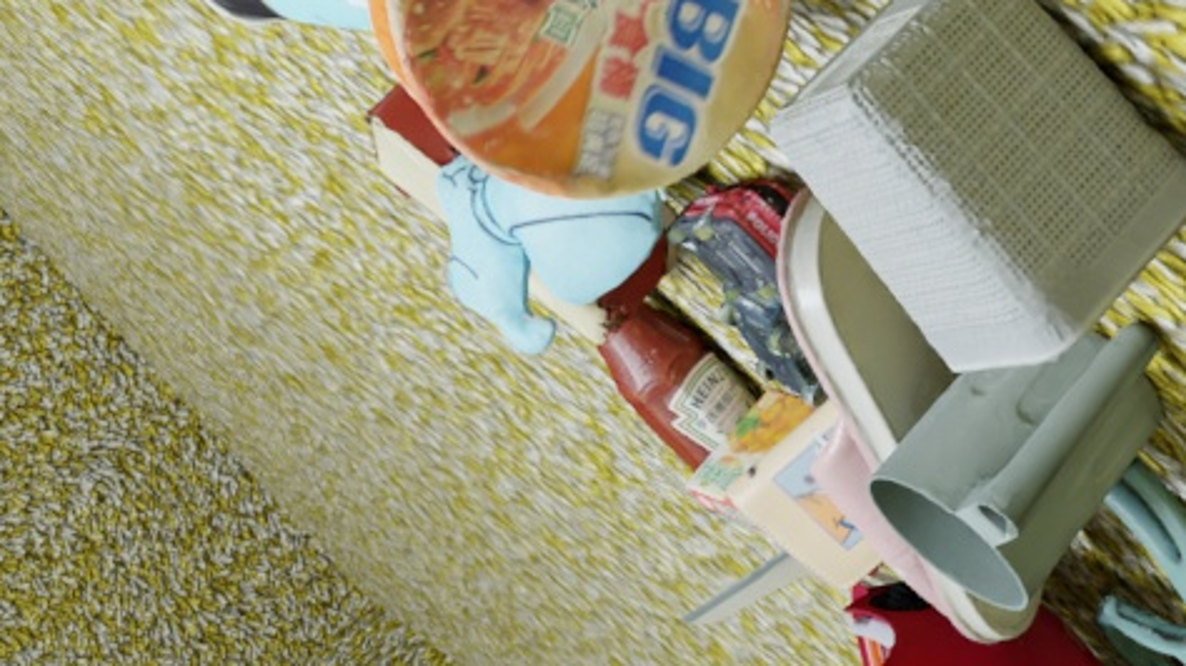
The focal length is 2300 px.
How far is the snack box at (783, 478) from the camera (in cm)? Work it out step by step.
Opposite edges: (710, 458), (880, 569)
Actual size ≈ 11.1 cm
Size in the image = √((880 - 710)² + (569 - 458)²) = 203 px
Depth = focal length · actual size / size in the image = 2300 · 11.1 / 203 = 125.8 cm
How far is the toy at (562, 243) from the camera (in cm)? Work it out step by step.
Opposite edges: (439, 206), (662, 206)
Actual size ≈ 10.9 cm
Size in the image = 662 - 439 = 223 px
Depth = focal length · actual size / size in the image = 2300 · 10.9 / 223 = 112.4 cm
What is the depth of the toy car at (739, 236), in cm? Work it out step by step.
Opposite edges: (668, 234), (780, 234)
Actual size ≈ 5.3 cm
Size in the image = 780 - 668 = 112 px
Depth = focal length · actual size / size in the image = 2300 · 5.3 / 112 = 108.8 cm
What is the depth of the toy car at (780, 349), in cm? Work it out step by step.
Opposite edges: (759, 295), (814, 406)
Actual size ≈ 6.3 cm
Size in the image = √((814 - 759)² + (406 - 295)²) = 124 px
Depth = focal length · actual size / size in the image = 2300 · 6.3 / 124 = 116.9 cm
